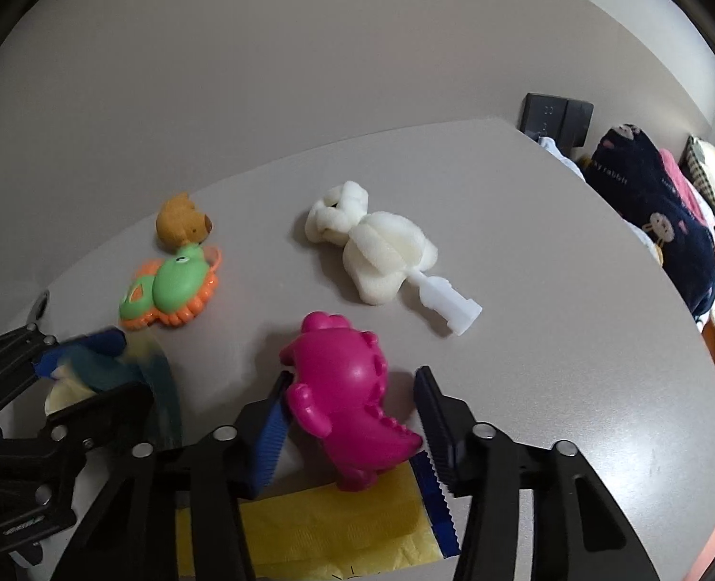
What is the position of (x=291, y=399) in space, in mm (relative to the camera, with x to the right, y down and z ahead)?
(-21, 35, 89)

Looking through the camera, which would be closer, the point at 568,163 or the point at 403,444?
the point at 403,444

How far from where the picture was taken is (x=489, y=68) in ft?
0.71

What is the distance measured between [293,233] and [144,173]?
15.6 centimetres

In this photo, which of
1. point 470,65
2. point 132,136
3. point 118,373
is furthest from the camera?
point 470,65

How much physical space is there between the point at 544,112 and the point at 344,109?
268 mm

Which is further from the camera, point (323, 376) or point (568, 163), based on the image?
point (568, 163)

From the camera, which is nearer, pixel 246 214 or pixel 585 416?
pixel 585 416

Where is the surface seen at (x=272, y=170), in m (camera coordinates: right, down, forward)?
(-0.071, -0.102, 0.227)

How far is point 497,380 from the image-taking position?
11.9 centimetres

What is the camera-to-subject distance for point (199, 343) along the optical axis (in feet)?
0.46

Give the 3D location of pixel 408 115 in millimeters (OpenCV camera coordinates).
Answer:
(50, -171, 245)

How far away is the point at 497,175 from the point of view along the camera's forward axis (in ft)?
0.67

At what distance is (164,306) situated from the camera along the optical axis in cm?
13.2

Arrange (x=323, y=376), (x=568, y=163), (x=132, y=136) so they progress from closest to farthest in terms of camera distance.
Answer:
1. (x=323, y=376)
2. (x=132, y=136)
3. (x=568, y=163)

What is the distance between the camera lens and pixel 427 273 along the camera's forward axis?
15.4cm

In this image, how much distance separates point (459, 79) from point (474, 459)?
309 millimetres

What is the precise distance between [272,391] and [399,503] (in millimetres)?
64

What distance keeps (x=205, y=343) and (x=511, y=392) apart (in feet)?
0.52

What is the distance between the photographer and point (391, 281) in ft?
0.46

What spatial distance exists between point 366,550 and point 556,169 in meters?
0.31

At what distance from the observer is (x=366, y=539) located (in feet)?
0.25

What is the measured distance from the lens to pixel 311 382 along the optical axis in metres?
0.09
